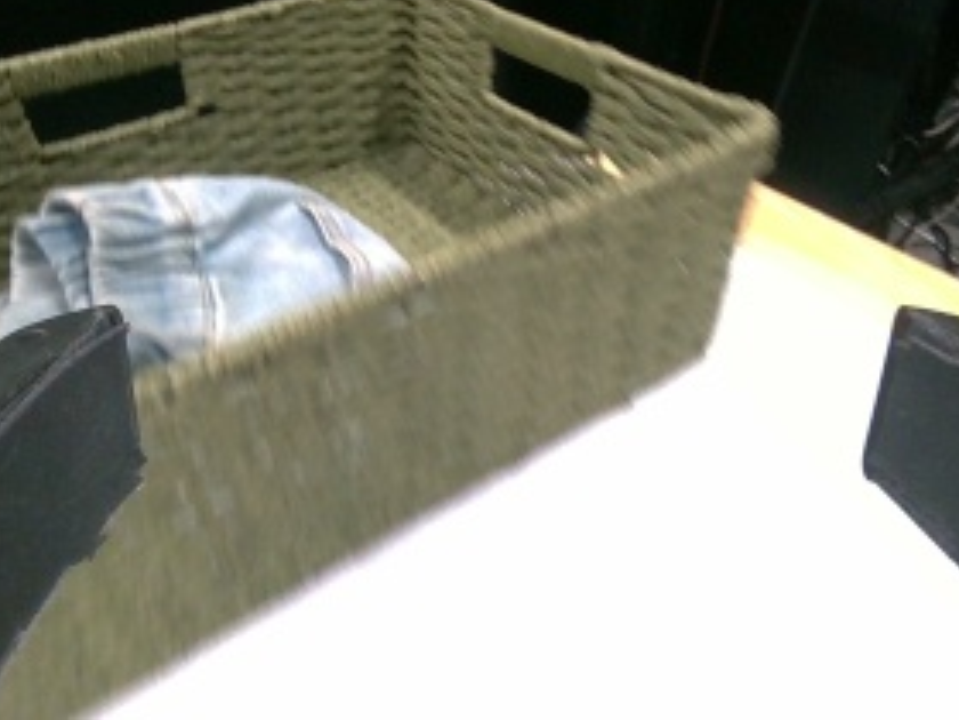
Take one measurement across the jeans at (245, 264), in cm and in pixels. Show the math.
Actual size ~ 17.8 cm
Endpoints: (10, 282), (396, 253)
Apparent size = sqrt((396 - 10)**2 + (282 - 253)**2) = 387 px
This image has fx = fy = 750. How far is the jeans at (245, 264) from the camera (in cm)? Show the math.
Distance = focal length * actual size / apparent size = 750 * 17.8 / 387 = 34.5 cm
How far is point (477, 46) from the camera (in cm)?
40.5
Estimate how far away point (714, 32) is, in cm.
126.6
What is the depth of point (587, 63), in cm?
34.3
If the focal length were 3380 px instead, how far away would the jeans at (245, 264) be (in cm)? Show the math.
Distance = focal length * actual size / apparent size = 3380 * 17.8 / 387 = 155.5 cm
